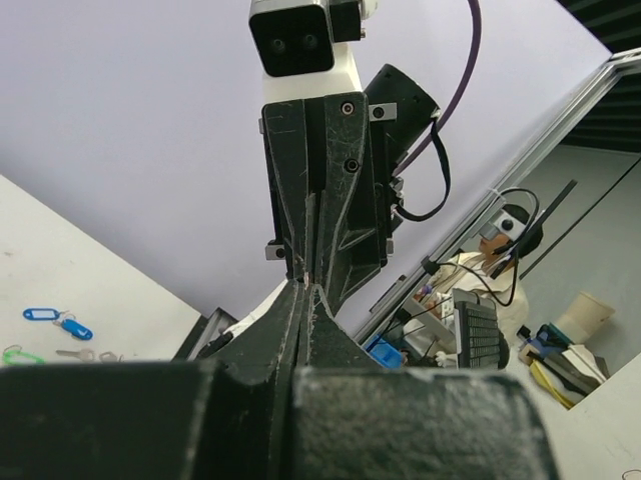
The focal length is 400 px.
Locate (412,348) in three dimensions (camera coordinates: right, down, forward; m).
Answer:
(0.393, 0.436, 1.648)

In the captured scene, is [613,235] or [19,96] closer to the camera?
[19,96]

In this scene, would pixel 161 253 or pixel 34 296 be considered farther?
pixel 161 253

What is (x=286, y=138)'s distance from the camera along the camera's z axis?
20.8cm

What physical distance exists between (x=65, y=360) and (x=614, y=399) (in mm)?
2669

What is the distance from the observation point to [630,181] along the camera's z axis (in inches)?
139.91

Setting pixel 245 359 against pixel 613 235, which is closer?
pixel 245 359

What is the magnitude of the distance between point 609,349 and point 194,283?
2921 millimetres

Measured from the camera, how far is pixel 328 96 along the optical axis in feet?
0.678

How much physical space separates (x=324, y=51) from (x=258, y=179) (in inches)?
24.97

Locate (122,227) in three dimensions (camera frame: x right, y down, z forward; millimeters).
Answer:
(-432, -38, 865)

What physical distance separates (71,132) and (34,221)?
0.678 feet

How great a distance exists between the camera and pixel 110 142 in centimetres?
81.8

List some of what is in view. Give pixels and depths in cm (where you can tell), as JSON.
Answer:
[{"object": "green tag", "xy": [14, 355]}, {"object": "blue tags", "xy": [40, 314], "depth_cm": 58.3}, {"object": "loose silver key", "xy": [75, 353], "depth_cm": 57.2}]

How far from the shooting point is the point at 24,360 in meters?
0.510

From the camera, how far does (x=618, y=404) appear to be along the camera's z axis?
213.3cm

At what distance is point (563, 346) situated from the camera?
108.14 inches

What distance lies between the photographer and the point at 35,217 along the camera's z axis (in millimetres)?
746
